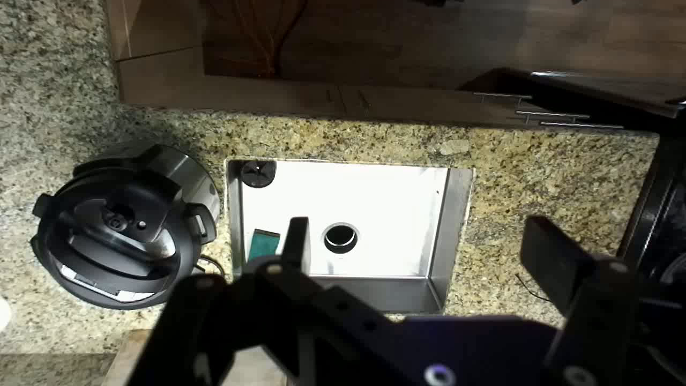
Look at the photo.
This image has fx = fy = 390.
Operator: Depth estimate for the point at 440,149, please. Measure in inches.
Robot: 32.2 inches
Operator: Depth estimate for the black-lidded cooker at 121,231, please. Measure in inches.
Robot: 21.8 inches
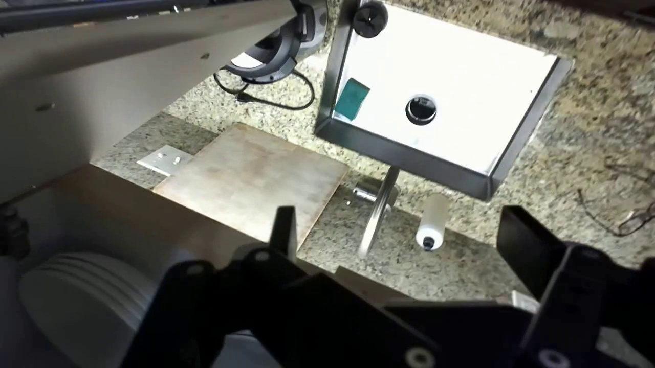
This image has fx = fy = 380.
Operator: Depth estimate for the faucet at 378,214, please. Measure in inches.
Robot: 29.1 inches
Operator: Depth estimate for the point at 501,159, please. Measure in inches.
Robot: 42.2 inches
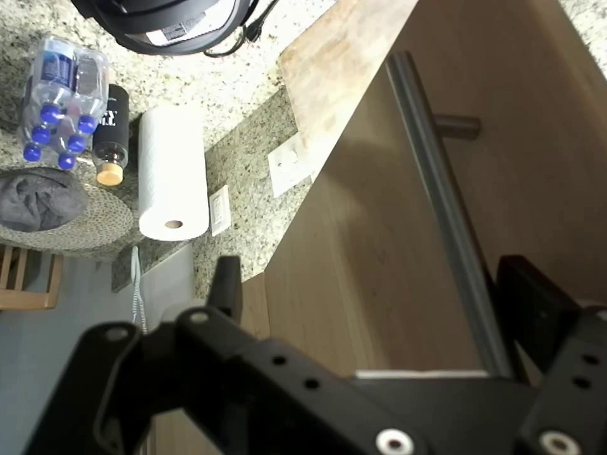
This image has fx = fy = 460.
Operator: Depth estimate for the paper towel roll at 172,170, please. Measure in inches.
Robot: 40.2 inches
Operator: Depth estimate for the point at 41,322, please. Measure in inches.
Robot: 75.5 inches
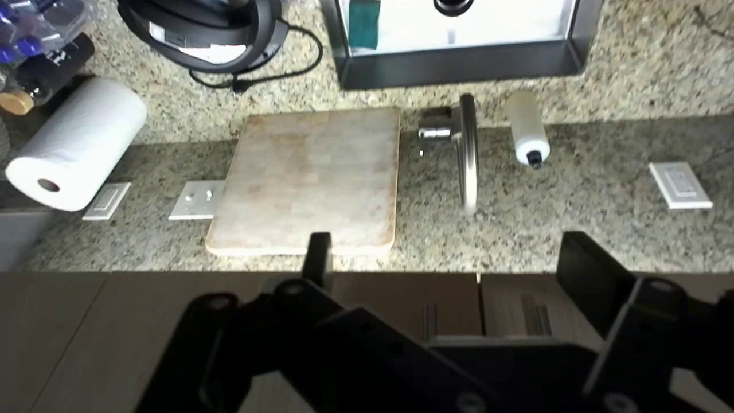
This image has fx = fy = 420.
Operator: Depth estimate for the faucet at 467,154, please. Measure in inches.
Robot: 25.6 inches
Operator: Depth estimate for the cutting board at 315,183, please. Measure in inches.
Robot: 35.2 inches
